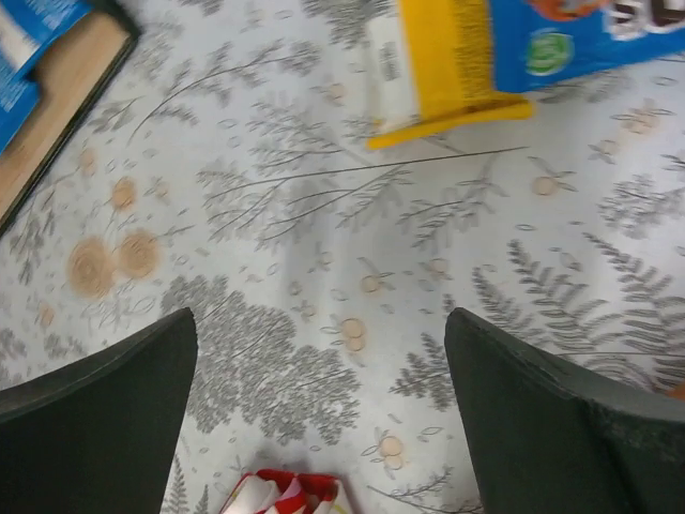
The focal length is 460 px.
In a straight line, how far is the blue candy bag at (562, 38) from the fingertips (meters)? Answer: 0.140
